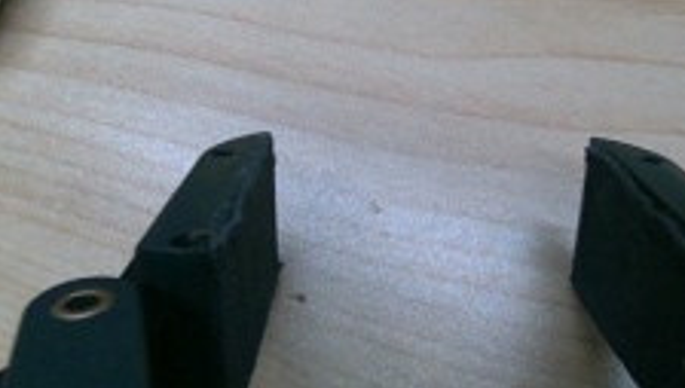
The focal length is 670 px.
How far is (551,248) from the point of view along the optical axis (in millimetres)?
108

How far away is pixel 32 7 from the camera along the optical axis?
0.448ft

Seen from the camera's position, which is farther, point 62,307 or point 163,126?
point 163,126

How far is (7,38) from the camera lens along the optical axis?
0.435 feet

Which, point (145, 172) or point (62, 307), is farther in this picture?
point (145, 172)

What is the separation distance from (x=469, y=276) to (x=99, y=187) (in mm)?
64

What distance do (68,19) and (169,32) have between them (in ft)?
0.069

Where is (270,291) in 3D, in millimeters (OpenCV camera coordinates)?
(-11, 15, 101)

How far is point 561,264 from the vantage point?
107 millimetres

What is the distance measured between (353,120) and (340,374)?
0.045 metres

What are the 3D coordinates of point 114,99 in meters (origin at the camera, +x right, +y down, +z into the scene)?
(-0.042, -0.018, 0.125)

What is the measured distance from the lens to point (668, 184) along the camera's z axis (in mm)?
76

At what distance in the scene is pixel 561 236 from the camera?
10.9 cm

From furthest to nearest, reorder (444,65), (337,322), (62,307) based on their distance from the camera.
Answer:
(444,65)
(337,322)
(62,307)

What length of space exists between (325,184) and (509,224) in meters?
0.032

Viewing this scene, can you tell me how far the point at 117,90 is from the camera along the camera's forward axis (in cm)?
12.6

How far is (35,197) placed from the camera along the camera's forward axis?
116 mm

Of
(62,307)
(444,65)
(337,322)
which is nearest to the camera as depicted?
(62,307)

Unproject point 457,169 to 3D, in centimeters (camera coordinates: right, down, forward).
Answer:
(2.0, -0.4, 11.5)

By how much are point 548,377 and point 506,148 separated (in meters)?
0.040

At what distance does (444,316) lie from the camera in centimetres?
10.4

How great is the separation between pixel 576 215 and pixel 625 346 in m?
0.035

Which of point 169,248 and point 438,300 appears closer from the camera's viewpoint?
point 169,248
